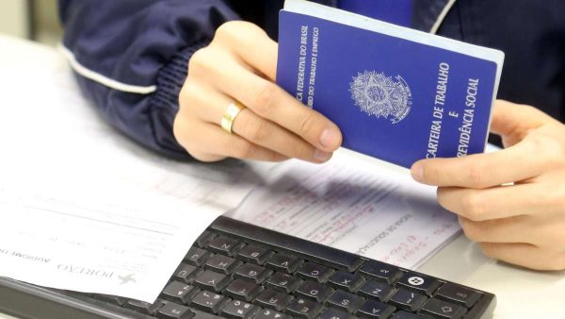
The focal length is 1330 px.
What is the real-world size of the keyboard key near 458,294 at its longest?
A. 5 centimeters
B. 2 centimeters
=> B
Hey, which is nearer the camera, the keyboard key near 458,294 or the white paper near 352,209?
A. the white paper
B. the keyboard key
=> B
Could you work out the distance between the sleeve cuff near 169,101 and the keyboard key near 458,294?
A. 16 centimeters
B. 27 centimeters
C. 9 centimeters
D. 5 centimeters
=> B
